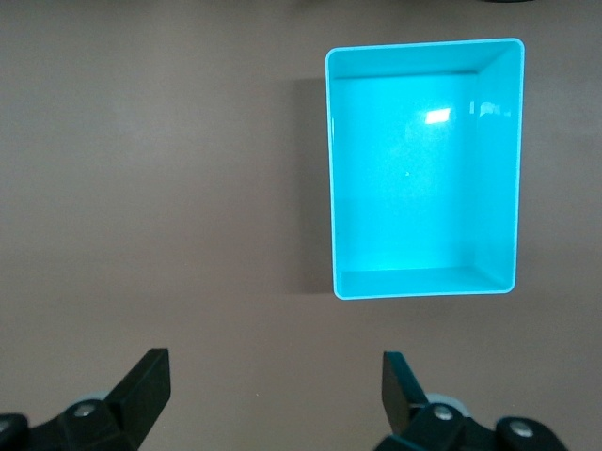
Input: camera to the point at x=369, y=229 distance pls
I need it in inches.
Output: About 22.6 inches from the camera.
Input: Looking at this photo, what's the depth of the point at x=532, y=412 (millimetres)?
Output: 612 millimetres from the camera.
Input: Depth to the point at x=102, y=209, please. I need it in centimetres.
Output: Around 57.9 centimetres.
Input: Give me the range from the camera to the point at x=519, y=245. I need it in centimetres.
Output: The depth is 57.1 centimetres.
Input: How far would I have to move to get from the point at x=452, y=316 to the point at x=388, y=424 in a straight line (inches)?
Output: ~8.7 inches
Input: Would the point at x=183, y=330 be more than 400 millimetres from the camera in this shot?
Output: yes
